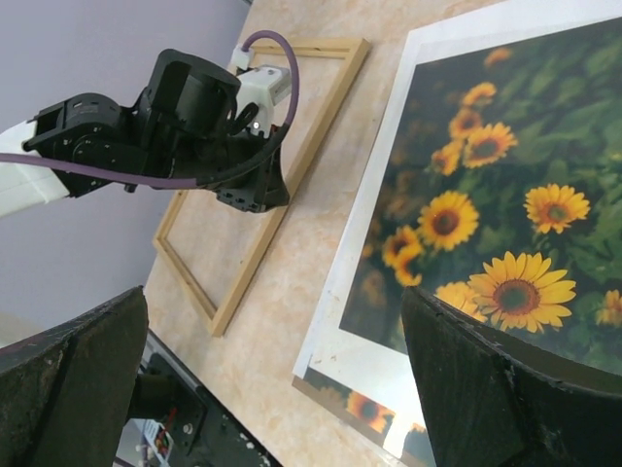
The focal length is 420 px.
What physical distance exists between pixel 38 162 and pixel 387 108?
1.184 ft

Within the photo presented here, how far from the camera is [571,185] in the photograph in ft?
1.08

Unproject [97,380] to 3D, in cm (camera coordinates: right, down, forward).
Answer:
(-5.4, 3.7, 10.2)

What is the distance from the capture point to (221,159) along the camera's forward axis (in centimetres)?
41.1

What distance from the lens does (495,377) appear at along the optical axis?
86 mm

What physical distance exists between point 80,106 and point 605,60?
42.9cm

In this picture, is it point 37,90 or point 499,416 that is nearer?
point 499,416

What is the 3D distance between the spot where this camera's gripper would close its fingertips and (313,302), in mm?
340

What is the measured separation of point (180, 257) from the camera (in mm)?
753

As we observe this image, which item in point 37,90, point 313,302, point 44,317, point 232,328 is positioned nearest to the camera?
point 313,302

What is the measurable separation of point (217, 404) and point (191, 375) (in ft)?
0.27

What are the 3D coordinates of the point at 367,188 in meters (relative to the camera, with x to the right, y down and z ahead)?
(0.063, -0.051, 0.476)

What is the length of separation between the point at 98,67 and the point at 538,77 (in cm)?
72.4

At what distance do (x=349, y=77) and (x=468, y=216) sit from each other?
0.27 metres

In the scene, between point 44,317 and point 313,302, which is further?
point 44,317

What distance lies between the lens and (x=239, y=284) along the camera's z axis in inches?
22.77

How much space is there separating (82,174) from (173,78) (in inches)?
4.56

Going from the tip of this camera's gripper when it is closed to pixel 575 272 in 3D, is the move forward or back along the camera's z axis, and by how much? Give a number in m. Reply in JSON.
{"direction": "forward", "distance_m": 0.160}

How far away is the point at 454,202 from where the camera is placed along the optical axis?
0.39 meters

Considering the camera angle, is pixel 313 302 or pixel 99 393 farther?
pixel 313 302

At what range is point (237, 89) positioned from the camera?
36.2 cm

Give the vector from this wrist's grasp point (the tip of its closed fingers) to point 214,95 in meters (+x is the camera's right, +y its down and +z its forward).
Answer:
(-0.070, -0.139, 0.207)

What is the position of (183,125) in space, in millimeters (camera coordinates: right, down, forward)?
(-112, -94, 360)

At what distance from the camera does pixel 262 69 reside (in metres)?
0.44

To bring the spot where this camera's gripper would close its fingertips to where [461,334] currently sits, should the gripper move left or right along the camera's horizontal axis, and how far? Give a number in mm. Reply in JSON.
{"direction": "right", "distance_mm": 49}

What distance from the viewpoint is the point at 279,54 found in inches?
27.76

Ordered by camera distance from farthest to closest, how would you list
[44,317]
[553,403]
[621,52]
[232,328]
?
1. [44,317]
2. [232,328]
3. [621,52]
4. [553,403]
